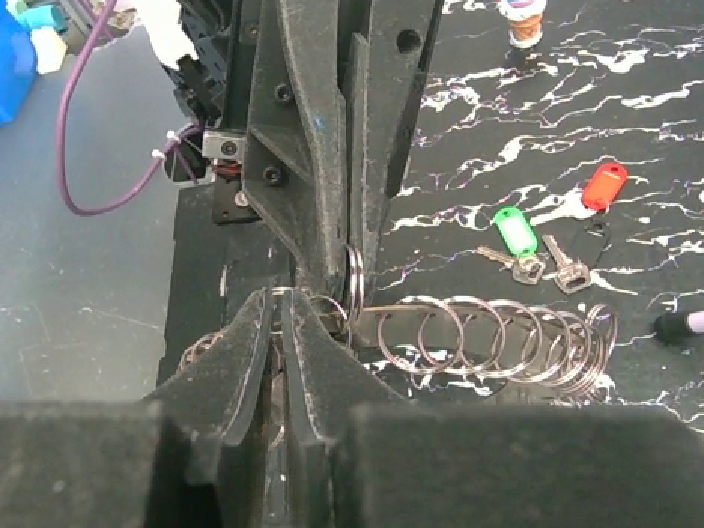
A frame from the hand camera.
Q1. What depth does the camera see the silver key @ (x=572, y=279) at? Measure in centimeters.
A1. 44.6 centimetres.

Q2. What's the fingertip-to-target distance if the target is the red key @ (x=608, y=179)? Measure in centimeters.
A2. 42.7 centimetres.

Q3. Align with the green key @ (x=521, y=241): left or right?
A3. Right.

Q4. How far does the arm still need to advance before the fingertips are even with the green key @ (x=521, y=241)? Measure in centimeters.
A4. 21.7 centimetres.

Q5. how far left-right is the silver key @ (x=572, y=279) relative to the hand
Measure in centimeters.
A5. Right: 22.1 centimetres.

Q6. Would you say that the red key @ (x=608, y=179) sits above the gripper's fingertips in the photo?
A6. Yes.

